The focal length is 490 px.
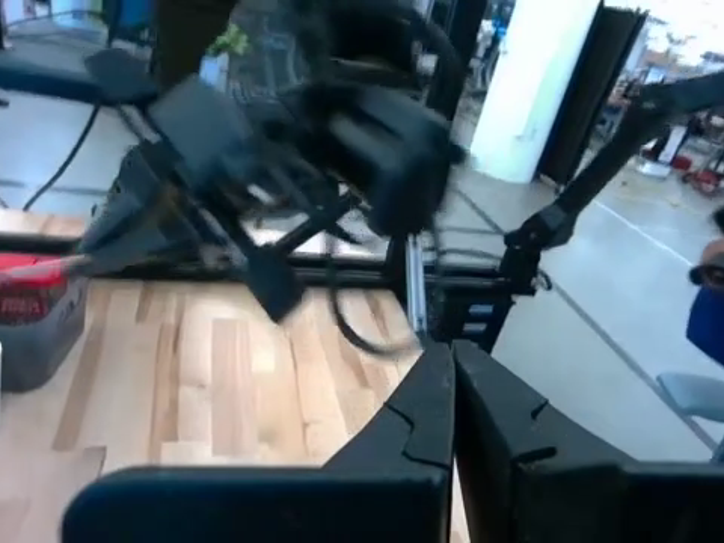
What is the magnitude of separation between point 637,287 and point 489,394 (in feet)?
11.109

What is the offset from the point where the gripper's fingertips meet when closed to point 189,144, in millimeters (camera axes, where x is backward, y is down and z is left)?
(-177, -92, 116)

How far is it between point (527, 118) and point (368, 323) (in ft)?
12.388

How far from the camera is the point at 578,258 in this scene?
319.4cm

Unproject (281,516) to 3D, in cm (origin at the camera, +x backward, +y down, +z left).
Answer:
(-3.6, 1.8, 0.6)

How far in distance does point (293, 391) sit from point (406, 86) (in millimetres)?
363

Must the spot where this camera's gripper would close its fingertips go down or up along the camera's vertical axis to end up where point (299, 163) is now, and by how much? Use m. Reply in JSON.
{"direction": "up", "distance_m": 0.085}

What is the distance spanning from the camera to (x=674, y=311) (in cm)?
278.3

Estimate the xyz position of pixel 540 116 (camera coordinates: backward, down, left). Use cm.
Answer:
(-399.5, -129.9, -150.5)

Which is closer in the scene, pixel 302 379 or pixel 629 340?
pixel 302 379

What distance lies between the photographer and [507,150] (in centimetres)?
409.6

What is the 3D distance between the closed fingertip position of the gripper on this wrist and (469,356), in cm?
1.3

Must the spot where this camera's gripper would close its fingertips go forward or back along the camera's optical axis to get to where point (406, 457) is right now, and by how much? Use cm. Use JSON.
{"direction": "back", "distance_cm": 4.9}

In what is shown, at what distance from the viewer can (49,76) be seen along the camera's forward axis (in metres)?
0.969

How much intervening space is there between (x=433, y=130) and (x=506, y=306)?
2.090 feet

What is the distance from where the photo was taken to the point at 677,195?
5059mm

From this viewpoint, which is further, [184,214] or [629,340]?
[629,340]

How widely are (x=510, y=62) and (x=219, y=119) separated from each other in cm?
406.5

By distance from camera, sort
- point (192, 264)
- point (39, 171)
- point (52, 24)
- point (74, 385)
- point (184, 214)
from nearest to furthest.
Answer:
point (184, 214), point (74, 385), point (192, 264), point (52, 24), point (39, 171)

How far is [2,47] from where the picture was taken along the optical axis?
98.4 cm

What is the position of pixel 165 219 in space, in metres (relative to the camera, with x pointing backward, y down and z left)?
(-0.298, -0.031, 0.115)

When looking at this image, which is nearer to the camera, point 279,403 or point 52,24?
point 279,403

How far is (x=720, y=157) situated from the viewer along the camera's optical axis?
445.1cm

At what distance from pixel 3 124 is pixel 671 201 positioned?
228.04 inches

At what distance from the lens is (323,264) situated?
78.1cm

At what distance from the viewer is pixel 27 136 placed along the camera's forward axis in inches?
114.92

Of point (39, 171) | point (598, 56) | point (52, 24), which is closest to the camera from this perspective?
point (52, 24)
